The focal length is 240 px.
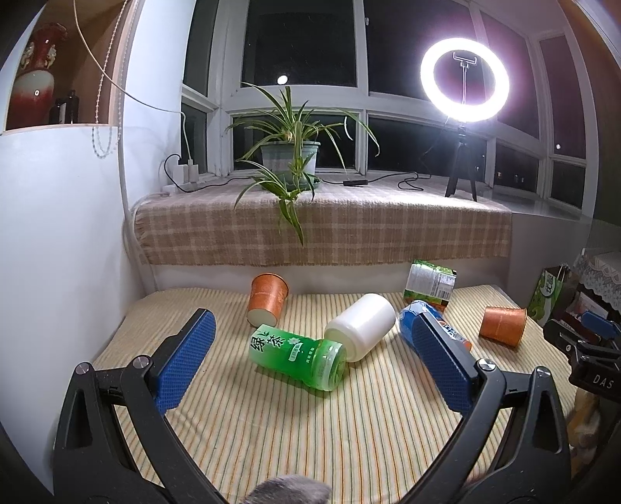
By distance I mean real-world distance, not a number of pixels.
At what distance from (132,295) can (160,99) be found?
1.617 ft

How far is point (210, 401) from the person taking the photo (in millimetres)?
238

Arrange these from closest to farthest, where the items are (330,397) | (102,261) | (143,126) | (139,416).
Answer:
(139,416) < (330,397) < (102,261) < (143,126)

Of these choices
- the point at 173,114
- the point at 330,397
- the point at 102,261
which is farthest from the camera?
the point at 173,114

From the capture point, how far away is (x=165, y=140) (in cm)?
51.3

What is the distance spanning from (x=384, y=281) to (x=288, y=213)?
251 millimetres

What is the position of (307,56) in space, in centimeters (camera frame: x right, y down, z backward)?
(-0.8, -100.1, -93.2)

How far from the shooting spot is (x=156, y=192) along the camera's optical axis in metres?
0.50

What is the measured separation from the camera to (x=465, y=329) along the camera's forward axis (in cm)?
36.3

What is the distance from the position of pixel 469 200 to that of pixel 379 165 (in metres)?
0.71

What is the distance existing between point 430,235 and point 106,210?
644mm

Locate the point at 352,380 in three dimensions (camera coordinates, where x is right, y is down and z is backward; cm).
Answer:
(5.7, 16.9, -28.4)

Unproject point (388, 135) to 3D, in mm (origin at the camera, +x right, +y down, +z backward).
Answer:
(410, -610, -1102)

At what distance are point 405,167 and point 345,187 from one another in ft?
2.58

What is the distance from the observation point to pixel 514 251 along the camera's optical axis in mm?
485

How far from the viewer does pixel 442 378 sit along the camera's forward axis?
0.07m

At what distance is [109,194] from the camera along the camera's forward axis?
0.34m

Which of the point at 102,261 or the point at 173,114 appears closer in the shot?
the point at 102,261

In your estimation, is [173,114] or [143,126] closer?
[143,126]

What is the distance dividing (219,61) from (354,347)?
1252 millimetres

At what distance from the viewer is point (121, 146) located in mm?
340

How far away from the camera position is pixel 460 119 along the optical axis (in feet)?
1.59

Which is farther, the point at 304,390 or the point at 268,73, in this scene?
the point at 268,73
